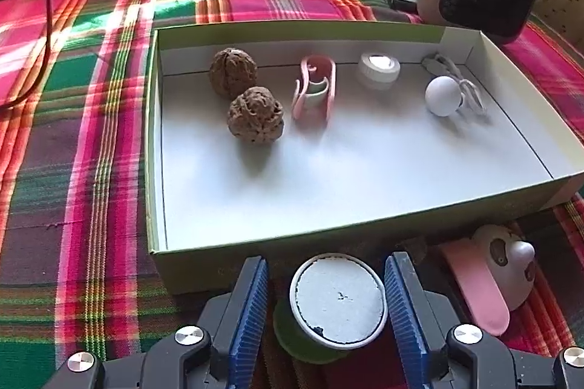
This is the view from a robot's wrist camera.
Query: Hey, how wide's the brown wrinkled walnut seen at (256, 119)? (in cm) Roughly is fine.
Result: It's about 3 centimeters across.
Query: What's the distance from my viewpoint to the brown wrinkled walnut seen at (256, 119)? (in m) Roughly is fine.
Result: About 0.17 meters.
